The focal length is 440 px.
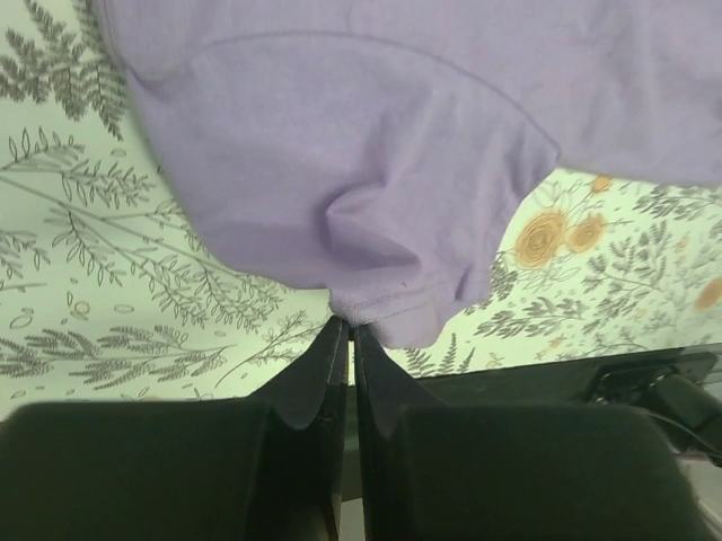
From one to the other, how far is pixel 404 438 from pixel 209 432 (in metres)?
0.018

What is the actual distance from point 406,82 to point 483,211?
86 millimetres

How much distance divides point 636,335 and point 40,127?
45.8cm

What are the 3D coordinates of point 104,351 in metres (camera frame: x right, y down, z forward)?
(-0.117, 0.036, 0.207)

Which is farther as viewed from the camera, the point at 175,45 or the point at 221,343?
the point at 221,343

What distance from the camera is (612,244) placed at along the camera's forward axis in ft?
1.043

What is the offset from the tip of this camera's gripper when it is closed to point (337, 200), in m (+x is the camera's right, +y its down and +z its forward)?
(-0.005, -0.052, 0.053)

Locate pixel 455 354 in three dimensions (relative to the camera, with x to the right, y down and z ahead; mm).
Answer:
(72, 56, 311)

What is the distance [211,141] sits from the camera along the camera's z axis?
17.4 cm

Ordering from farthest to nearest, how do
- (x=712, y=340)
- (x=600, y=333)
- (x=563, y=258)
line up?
(x=712, y=340) → (x=600, y=333) → (x=563, y=258)

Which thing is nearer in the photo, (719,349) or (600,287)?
(600,287)

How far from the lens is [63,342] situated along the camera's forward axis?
0.197 m

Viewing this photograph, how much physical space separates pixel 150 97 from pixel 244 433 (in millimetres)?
156

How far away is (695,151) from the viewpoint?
0.299 m

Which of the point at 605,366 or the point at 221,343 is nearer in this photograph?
the point at 221,343

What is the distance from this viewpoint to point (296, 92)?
0.587ft

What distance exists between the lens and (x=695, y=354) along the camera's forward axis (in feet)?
1.557

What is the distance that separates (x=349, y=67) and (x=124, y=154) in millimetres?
96

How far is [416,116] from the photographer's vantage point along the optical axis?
203 mm

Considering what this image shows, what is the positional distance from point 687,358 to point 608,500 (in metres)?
0.560

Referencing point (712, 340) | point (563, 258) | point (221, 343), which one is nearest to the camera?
point (221, 343)

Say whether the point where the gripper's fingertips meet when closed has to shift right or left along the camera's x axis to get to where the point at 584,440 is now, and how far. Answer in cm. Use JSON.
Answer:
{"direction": "right", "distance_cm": 1.8}

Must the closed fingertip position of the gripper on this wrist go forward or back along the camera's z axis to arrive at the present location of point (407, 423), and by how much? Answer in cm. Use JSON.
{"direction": "back", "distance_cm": 11.0}

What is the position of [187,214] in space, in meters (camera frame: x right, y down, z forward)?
(-0.070, -0.026, 0.189)

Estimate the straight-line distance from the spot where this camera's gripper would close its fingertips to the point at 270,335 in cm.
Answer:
10.1

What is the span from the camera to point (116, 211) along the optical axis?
179 mm

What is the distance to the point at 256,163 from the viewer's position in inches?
7.28
